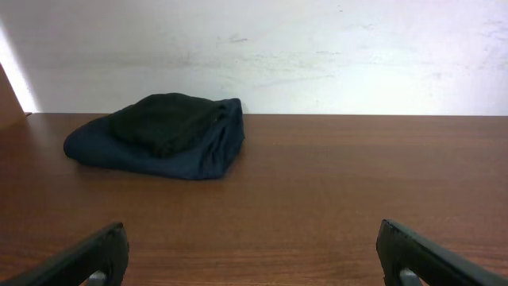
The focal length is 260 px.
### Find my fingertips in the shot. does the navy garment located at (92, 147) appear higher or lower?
Higher

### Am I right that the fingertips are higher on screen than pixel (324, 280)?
Yes

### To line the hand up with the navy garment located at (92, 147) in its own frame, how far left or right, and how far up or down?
Left by 25.8 centimetres and down by 11.4 centimetres

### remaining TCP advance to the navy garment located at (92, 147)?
Approximately 29.3 centimetres

